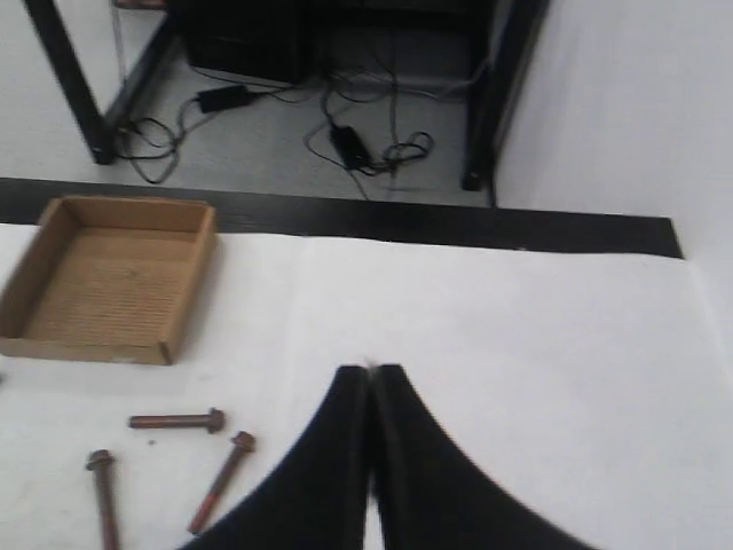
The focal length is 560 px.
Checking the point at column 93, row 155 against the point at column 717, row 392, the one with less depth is the point at column 717, row 392.
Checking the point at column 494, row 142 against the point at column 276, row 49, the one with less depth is the point at column 494, row 142.
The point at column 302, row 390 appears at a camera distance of 47.2 centimetres.
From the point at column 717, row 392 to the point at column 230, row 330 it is 42.2 centimetres.
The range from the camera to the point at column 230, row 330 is 50.7 centimetres.
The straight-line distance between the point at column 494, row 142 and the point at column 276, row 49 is 78.6 centimetres.
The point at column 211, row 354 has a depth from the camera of 49.1 centimetres.
